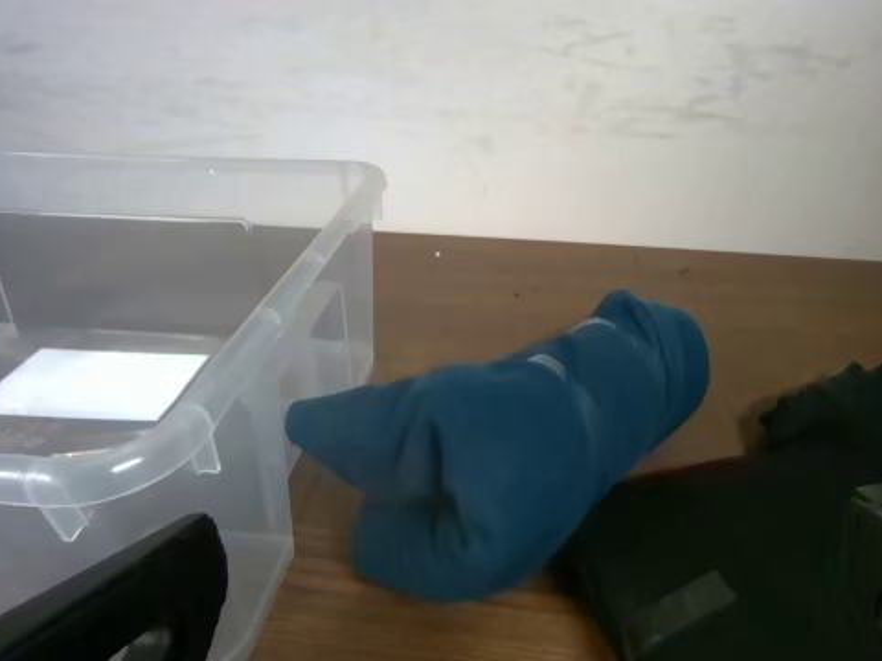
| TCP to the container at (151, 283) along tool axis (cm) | 32.9 |
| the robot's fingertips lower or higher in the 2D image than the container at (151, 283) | lower |
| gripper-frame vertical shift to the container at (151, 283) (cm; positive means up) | -7.7 |
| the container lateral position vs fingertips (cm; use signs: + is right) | -25.9 |
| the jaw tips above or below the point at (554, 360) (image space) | below |
